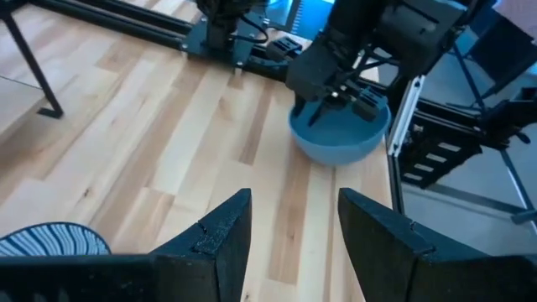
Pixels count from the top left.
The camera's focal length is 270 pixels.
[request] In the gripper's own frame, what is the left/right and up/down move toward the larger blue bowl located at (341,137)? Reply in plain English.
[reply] It's 107 millimeters right and 75 millimeters down in the gripper's frame.
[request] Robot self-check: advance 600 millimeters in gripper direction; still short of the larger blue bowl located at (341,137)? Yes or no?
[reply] No.
